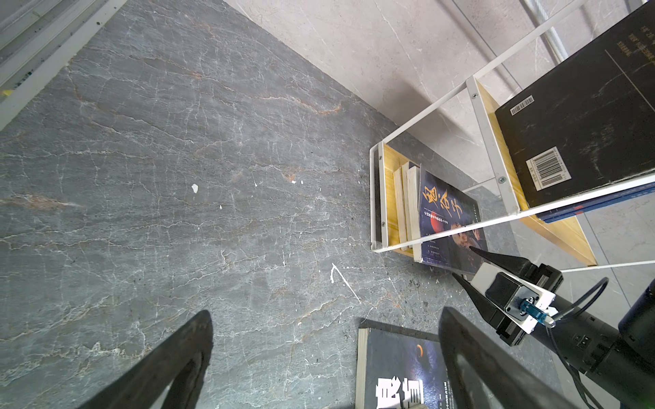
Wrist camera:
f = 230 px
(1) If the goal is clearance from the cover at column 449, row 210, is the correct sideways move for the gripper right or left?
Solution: Left.
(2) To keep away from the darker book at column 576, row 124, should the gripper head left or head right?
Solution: Left.
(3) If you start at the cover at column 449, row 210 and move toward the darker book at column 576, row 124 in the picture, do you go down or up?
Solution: Up.
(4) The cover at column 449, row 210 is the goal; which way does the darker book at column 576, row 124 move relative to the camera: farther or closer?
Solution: Farther.
